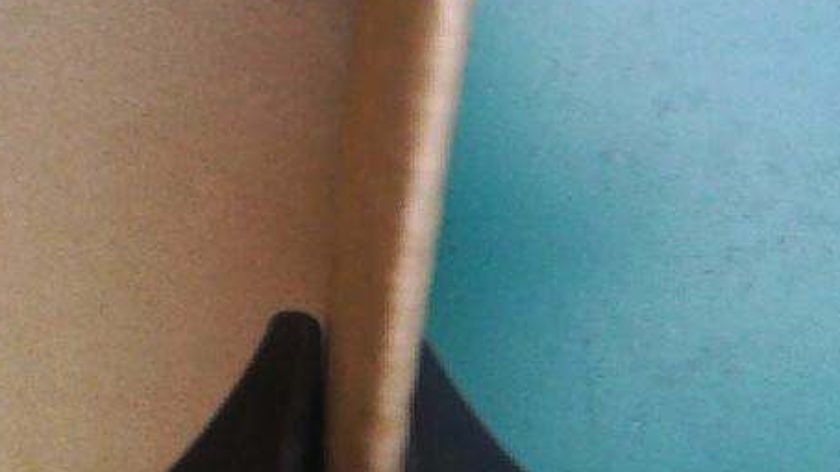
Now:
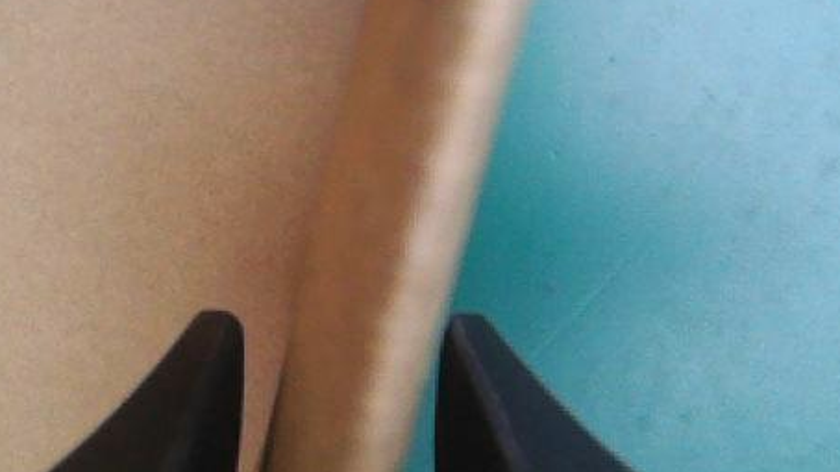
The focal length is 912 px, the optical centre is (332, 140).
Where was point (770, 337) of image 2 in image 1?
[686, 257]
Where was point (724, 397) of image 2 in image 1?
[655, 315]
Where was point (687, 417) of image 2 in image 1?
[627, 337]
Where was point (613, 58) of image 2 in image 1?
[518, 33]
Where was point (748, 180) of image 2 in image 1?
[646, 123]
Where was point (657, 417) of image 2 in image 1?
[601, 341]
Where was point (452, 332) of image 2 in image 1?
on the gripper
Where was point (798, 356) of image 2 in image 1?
[712, 270]
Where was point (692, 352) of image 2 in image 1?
[623, 279]
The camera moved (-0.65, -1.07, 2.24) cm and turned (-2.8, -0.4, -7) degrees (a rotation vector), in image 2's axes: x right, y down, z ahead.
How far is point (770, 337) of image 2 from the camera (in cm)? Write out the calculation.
In image 1: (686, 257)
Lens distortion: small
Without the rotation = (686, 257) rotated by (2.8, 0.4, 7) degrees = (677, 255)
Disparity in x = 677 - 770 = -93 px
Pixels from centre = 677 - 332 = 345 px
Depth = (focal length × move right - pixels from centre × move ahead) / disparity = (912 × (-0.65) - 345 × 2.24) / (-93) = (-592.8 - 772.8) / (-93) = -1365.6 / (-93) = 14.7 cm
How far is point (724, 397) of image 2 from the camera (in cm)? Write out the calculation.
In image 1: (655, 315)
Lens distortion: small
Without the rotation = (655, 315) rotated by (2.8, 0.4, 7) degrees = (638, 308)
Disparity in y = 308 - 397 = -89 px
Pixels from centre = 308 - 140 = 168 px
Depth = (focal length × move down - pixels from centre × move ahead) / disparity = (912 × (-1.07) - 168 × 2.24) / (-89) = (-975.84 - 376.32) / (-89) = -1352.16 / (-89) = 15.2 cm
